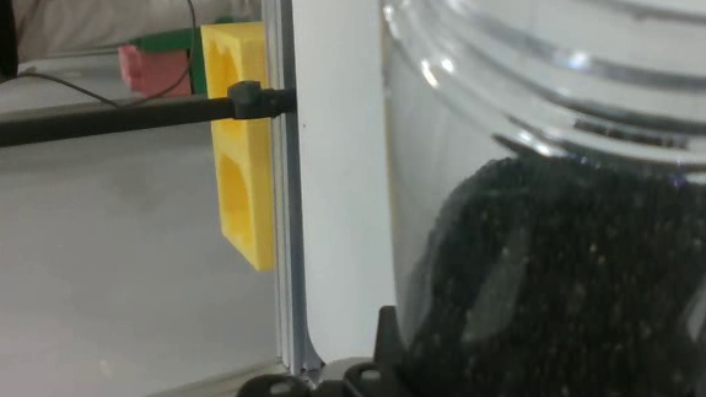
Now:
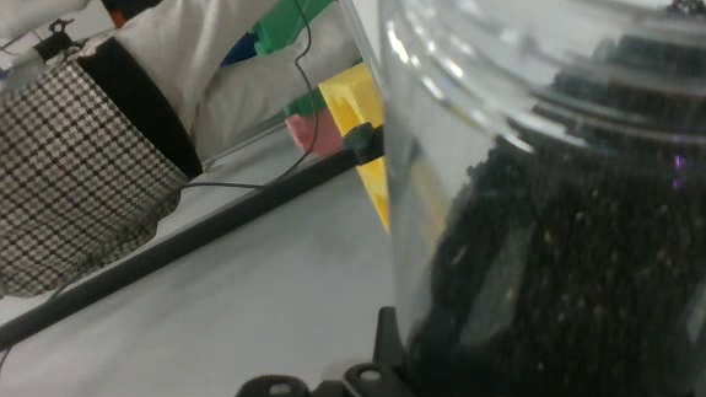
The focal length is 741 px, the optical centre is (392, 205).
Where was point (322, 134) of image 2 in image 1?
[153, 75]
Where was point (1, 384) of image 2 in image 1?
out of view
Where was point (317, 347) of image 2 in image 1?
[93, 287]
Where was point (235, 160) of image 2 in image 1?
[45, 69]
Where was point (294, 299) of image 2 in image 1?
[78, 232]
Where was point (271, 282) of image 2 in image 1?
[57, 207]
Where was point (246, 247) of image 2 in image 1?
[36, 163]
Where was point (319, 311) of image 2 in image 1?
[105, 252]
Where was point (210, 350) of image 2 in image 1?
out of view
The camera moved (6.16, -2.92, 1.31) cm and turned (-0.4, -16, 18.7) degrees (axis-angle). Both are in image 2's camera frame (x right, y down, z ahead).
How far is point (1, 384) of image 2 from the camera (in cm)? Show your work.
In image 1: out of view, so can't triangulate
Depth ~ 187.7 cm
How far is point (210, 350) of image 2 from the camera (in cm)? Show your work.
In image 1: out of view, so can't triangulate
Depth ~ 153.7 cm
